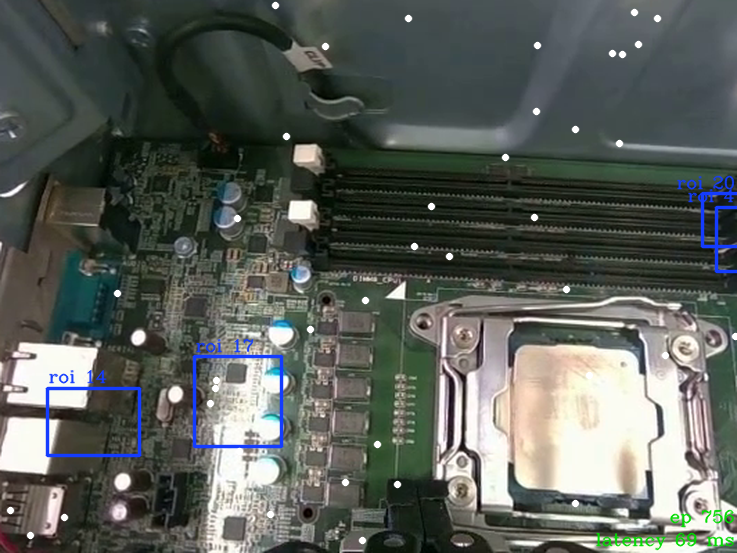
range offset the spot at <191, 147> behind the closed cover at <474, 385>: 3.3 centimetres.
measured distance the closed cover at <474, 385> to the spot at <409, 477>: 3.4 centimetres.
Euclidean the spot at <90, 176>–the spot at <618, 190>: 17.8 centimetres.
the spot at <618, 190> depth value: 18.8 centimetres.
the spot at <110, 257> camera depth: 18.6 centimetres.
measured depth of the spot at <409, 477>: 16.4 centimetres.
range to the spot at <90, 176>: 18.4 centimetres.
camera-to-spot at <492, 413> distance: 16.3 centimetres.
